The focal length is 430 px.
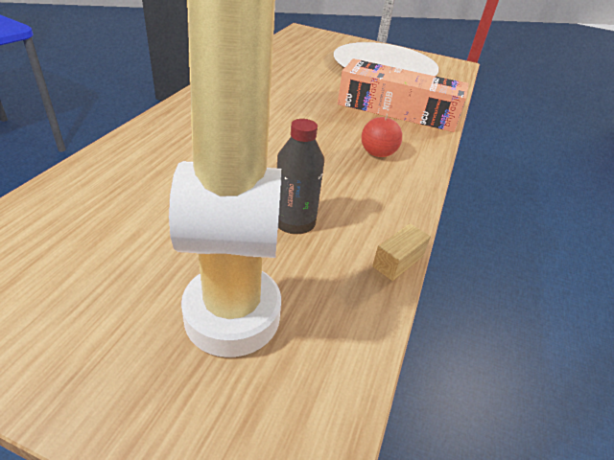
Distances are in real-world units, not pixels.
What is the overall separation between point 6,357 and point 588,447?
1.181m

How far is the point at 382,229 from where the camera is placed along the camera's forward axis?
22.72 inches

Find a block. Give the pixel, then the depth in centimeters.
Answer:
(400, 251), 49.4 centimeters

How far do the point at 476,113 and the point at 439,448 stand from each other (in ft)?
6.264

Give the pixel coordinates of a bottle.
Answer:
(300, 178)

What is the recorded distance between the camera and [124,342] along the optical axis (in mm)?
412

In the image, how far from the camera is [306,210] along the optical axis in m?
0.531

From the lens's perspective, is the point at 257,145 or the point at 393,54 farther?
the point at 393,54

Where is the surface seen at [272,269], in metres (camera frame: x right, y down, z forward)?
(-0.040, 0.046, 0.502)

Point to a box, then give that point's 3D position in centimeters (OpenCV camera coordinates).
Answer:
[402, 94], at (17.7, -25.2, 80.4)

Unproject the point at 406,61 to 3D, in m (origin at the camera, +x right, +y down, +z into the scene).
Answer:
(0.247, -0.419, 1.077)

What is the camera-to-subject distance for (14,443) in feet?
1.106

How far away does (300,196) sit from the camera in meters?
0.514

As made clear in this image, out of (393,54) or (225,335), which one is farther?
(393,54)

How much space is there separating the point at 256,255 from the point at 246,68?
0.465ft

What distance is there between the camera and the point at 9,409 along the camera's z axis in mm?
355

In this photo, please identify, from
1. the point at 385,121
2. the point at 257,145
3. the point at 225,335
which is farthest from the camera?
the point at 385,121

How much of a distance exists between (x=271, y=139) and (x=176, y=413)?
0.480 m

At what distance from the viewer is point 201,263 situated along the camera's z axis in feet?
1.211

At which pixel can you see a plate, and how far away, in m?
[387, 57], 1.091 m

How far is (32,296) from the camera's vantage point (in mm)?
442
